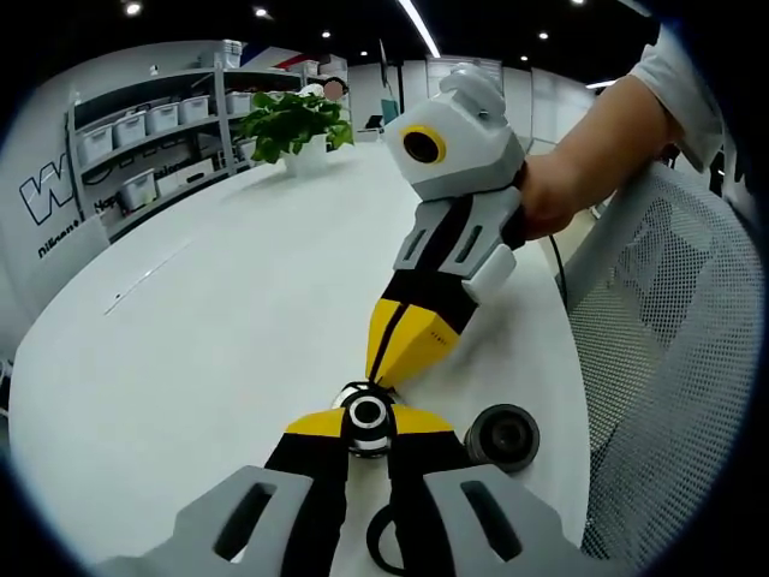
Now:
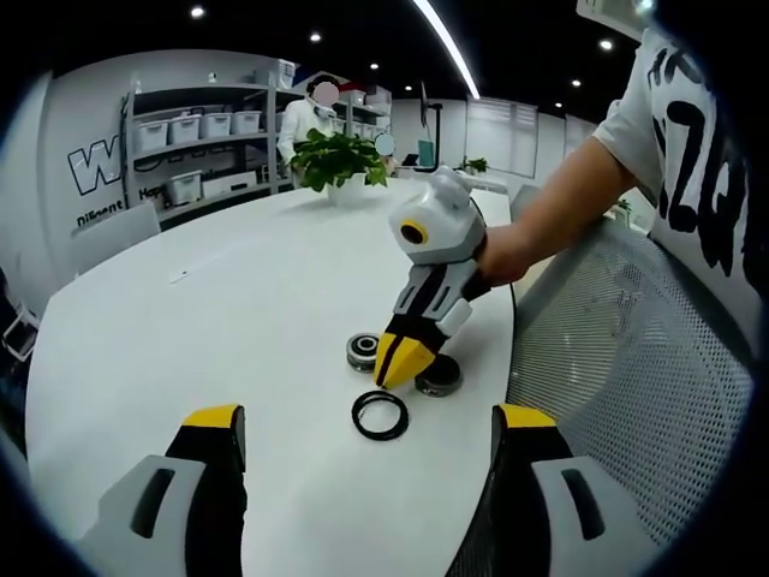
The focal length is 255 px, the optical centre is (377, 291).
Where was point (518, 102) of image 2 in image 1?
[481, 58]
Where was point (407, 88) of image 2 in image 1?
[363, 53]
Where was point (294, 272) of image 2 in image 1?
[243, 271]
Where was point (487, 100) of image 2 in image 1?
[448, 58]
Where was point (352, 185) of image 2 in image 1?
[312, 152]
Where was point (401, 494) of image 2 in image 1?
out of view
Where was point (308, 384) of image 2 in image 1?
hidden
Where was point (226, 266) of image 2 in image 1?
[163, 277]
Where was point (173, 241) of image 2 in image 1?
[121, 251]
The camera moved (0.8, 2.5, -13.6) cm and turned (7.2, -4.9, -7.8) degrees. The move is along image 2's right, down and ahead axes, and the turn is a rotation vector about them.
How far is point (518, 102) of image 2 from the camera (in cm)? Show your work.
Same point in image 1: (481, 58)
Lens distortion: too large to triangulate
Estimated depth ≈ 353.4 cm
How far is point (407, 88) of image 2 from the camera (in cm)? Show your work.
Same point in image 1: (363, 53)
Lens distortion: too large to triangulate
Estimated depth ≈ 415.2 cm
